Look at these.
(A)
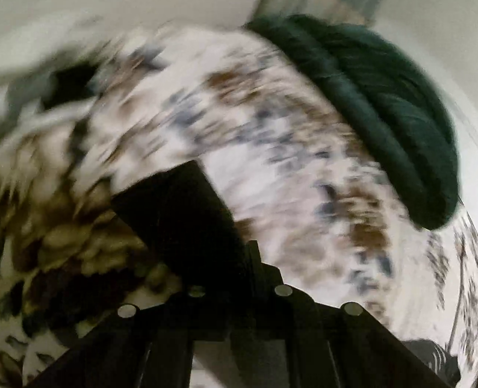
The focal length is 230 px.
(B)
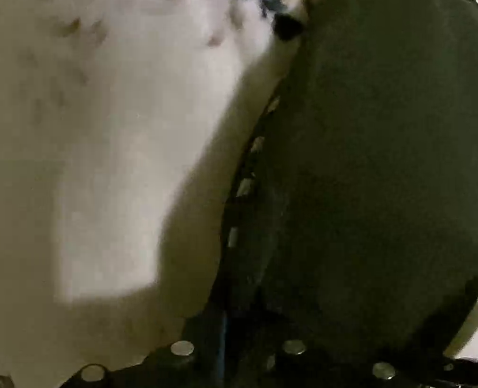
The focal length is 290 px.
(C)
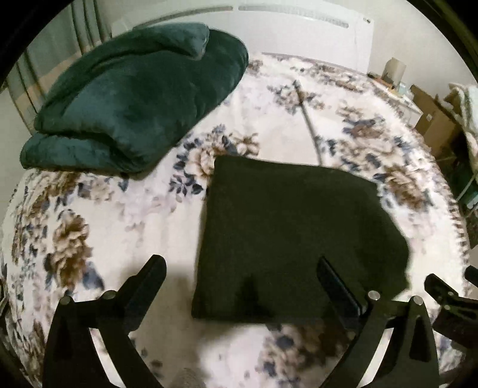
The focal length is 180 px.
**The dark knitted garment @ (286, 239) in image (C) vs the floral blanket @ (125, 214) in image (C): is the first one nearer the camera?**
Yes

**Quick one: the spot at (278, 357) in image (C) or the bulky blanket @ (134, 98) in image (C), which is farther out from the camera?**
bulky blanket @ (134, 98) in image (C)

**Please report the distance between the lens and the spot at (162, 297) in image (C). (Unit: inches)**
8.1

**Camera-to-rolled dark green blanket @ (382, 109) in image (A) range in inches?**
17.9

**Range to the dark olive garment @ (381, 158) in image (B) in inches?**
5.3

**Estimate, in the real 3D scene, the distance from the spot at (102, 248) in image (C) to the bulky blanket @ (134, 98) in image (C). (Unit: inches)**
10.3

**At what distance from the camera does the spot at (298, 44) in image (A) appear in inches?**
20.7

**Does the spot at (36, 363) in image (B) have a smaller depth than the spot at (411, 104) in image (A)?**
Yes

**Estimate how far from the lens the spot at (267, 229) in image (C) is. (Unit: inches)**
9.2

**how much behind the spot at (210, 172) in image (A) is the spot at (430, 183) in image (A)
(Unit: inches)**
4.4

